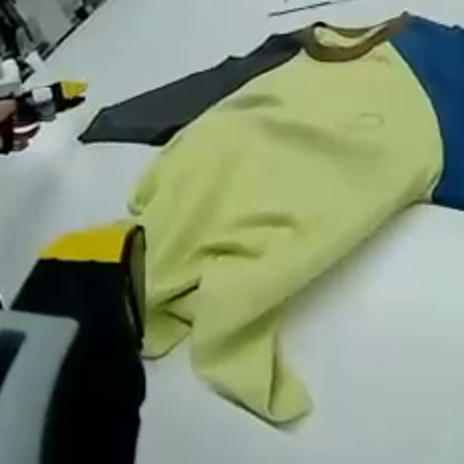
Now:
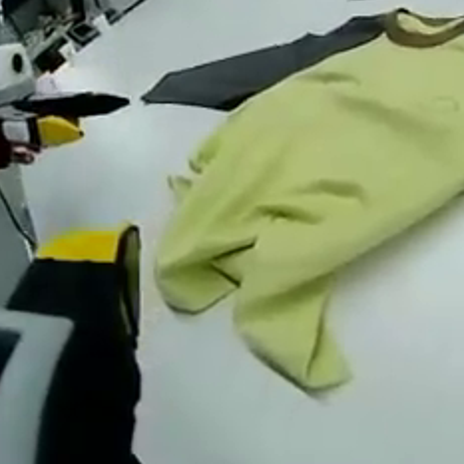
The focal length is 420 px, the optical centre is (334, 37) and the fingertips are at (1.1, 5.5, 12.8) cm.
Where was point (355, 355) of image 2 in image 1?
[313, 386]
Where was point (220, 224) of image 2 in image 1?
[165, 266]
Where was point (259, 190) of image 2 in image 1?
[199, 228]
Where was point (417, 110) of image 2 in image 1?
[342, 129]
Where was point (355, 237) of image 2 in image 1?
[297, 268]
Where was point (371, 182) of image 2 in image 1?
[305, 209]
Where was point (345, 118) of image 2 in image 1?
[273, 144]
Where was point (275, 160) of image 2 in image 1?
[211, 195]
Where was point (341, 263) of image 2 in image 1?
[287, 296]
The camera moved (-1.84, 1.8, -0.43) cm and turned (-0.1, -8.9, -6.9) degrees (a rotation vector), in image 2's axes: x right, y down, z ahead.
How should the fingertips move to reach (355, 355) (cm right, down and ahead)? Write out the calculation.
In image 1: (313, 386)
Lens distortion: too large to triangulate
Depth by eye ≈ 17.6 cm
Right of the camera ≈ 1.1 cm
Down from the camera ≈ 16.8 cm
Offset = (right, down, depth) − fingertips = (1.1, 16.8, 17.6) − (1.1, 5.5, 12.8) = (0.0, 11.3, 4.8) cm
If I closed now, would that point be between the fingertips? no
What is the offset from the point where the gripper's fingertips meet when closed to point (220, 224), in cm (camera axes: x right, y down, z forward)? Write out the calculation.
In image 1: (165, 266)
Lens distortion: too large to triangulate
Depth by eye ≈ 27.9 cm
Right of the camera ≈ -8.4 cm
Down from the camera ≈ 13.7 cm
Offset = (right, down, depth) − fingertips = (-8.4, 13.7, 27.9) − (1.1, 5.5, 12.8) = (-9.5, 8.2, 15.1) cm
If I closed now, would that point be between the fingertips? no
